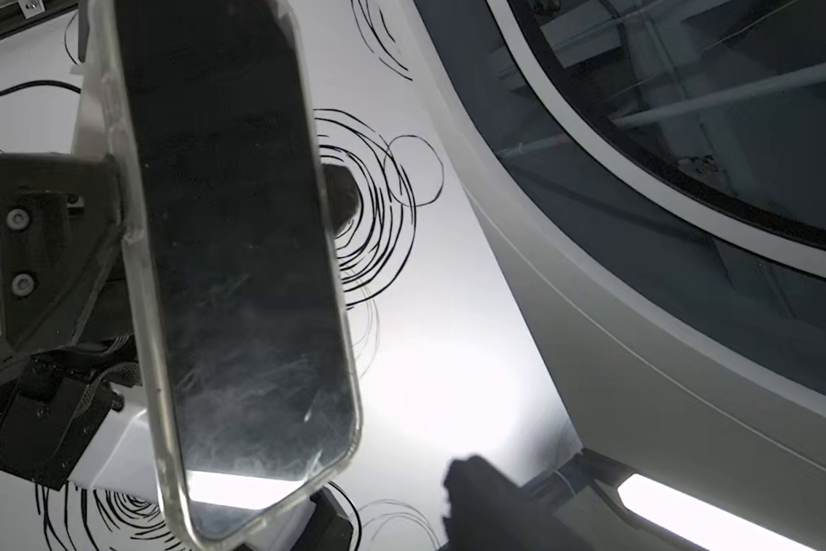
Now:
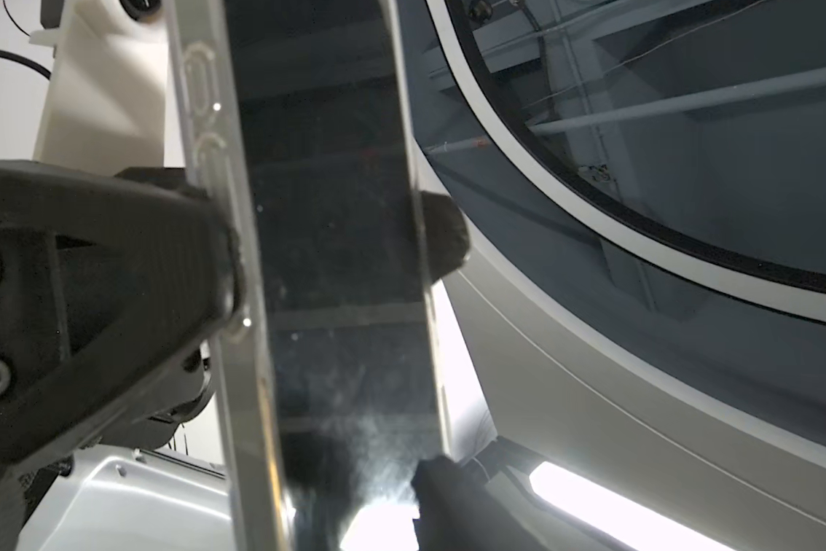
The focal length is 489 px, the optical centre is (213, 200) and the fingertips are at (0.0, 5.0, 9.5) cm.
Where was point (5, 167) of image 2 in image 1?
[33, 155]
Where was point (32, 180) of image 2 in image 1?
[42, 160]
